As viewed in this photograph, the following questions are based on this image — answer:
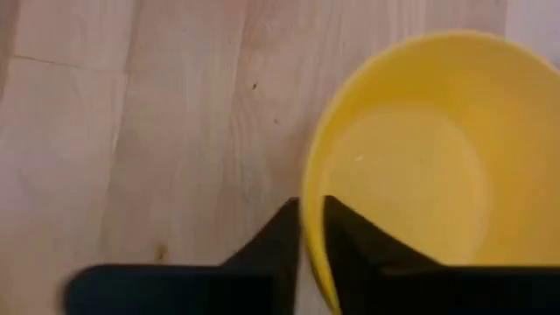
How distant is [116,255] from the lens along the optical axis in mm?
118

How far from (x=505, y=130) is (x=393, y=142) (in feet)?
0.16

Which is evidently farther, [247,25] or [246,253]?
[247,25]

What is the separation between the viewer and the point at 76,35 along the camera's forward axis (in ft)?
0.40

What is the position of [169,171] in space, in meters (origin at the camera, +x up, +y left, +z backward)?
(-0.006, 0.049, -0.124)

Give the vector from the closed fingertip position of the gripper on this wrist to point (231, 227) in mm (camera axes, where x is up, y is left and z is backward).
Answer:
(-12, 33, -17)

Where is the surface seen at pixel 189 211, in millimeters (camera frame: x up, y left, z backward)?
(-23, 40, -124)

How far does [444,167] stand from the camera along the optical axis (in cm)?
13.6

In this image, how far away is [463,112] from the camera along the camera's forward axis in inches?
5.16

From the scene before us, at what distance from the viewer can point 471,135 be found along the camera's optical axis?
13.6 centimetres

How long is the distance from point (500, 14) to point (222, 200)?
0.593 ft

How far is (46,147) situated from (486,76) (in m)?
0.18

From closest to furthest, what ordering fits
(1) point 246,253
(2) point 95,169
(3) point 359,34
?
1. (1) point 246,253
2. (2) point 95,169
3. (3) point 359,34

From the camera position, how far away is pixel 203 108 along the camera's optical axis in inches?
5.03

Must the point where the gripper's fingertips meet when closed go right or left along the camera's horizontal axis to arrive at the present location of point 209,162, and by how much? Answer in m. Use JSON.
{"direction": "left", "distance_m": 0.043}

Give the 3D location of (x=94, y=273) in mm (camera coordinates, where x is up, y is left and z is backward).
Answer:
(-14, 23, -35)

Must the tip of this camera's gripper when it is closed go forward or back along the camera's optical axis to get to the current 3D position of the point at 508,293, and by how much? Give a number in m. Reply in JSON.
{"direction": "back", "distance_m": 0.074}

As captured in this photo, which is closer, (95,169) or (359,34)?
(95,169)

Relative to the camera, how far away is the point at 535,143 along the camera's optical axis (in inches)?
4.78

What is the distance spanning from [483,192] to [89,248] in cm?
18.1

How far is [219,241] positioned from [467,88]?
12.7 centimetres

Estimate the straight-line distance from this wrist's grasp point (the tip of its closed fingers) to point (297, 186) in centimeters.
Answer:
2.4

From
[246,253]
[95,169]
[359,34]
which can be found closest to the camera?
[246,253]

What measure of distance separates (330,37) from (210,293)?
0.438 feet

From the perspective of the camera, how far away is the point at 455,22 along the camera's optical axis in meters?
0.15

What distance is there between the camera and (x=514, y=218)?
128 mm
